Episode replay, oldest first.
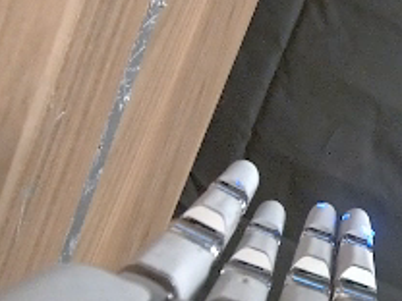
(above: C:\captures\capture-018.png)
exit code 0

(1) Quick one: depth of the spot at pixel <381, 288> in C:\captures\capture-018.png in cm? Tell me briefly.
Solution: Somewhere near 53.6 centimeters.
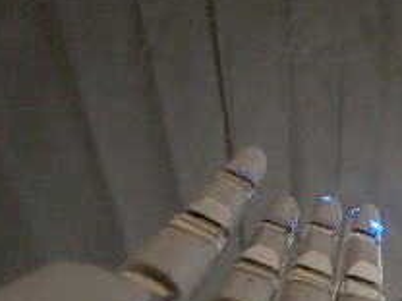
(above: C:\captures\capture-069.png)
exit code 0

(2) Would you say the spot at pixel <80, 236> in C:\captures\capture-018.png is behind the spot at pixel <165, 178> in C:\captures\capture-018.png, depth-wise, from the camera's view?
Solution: No
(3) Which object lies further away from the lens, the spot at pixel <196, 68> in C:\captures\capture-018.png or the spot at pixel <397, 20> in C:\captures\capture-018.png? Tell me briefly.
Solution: The spot at pixel <397, 20> in C:\captures\capture-018.png is farther.
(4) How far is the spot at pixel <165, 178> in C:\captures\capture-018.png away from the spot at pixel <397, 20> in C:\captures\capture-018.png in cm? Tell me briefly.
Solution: The distance is about 32.6 centimeters.
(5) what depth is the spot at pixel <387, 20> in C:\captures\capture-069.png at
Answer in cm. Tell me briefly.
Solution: Roughly 68.7 centimeters.
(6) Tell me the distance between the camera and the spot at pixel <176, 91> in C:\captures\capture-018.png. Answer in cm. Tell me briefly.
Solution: I'd say 42.7 centimeters.
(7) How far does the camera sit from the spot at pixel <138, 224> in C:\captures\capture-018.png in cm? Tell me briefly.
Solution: Around 47.9 centimeters.
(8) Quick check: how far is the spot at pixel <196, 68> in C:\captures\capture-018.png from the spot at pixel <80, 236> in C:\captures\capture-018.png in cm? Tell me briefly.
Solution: Roughly 17.6 centimeters in a straight line.
